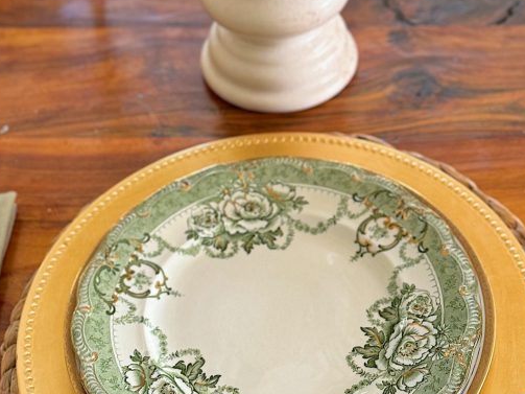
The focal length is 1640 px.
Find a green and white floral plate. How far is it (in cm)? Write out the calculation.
Pixel: (282, 327)
Endpoints: (70, 333), (491, 321)
Span in the image = sqrt((491 - 70)**2 + (333 - 321)**2) = 421 px
Actual span ~ 27.2 cm
Depth = focal length * actual span / span in the image = 1640 * 27.2 / 421 = 106.0 cm
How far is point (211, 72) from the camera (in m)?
1.29
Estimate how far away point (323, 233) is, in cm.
112.5
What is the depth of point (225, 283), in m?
1.10
